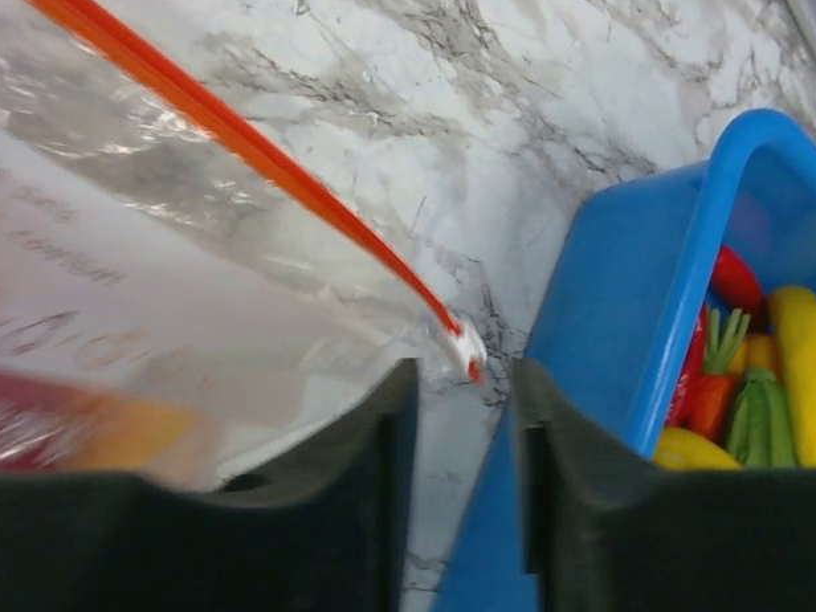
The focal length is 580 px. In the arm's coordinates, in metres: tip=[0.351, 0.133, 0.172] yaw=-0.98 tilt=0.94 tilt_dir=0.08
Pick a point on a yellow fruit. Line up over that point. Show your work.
Yellow fruit: at (807, 366)
Where the gripper would land: (299, 310)
Gap right in the picture: about 0.309 m
Gap up in the picture: about -0.051 m
Picture right, in the arm's axes = (cos(yaw), sin(yaw)) = (cos(-0.98), sin(-0.98)) = (0.557, -0.830)
Picture up, in the arm's axes = (-sin(yaw), cos(yaw)) = (0.830, 0.557)
Move = gap right * picture right + gap up * picture up = 0.309 * (0.557, -0.830) + (-0.051) * (0.830, 0.557) = (0.130, -0.285) m
New position = tip + move = (0.351, 0.133) + (0.130, -0.285) = (0.481, -0.152) m
Length of the move = sqrt(0.130^2 + (-0.285)^2) = 0.313 m
Lined up already (within 0.02 m)? 0.313 >= 0.02, so no
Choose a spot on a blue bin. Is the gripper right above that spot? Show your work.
Blue bin: at (765, 200)
Where the gripper would land: (299, 310)
Gap right in the picture: about 0.235 m
Gap up in the picture: about 0.056 m
Picture right, in the arm's axes = (cos(yaw), sin(yaw)) = (cos(-0.98), sin(-0.98)) = (0.557, -0.830)
Picture up, in the arm's axes = (-sin(yaw), cos(yaw)) = (0.830, 0.557)
Move = gap right * picture right + gap up * picture up = 0.235 * (0.557, -0.830) + 0.056 * (0.830, 0.557) = (0.177, -0.164) m
New position = tip + move = (0.351, 0.133) + (0.177, -0.164) = (0.528, -0.031) m
Length of the move = sqrt(0.177^2 + (-0.164)^2) = 0.241 m
Lined up (within 0.02 m)? 0.241 >= 0.02, so no
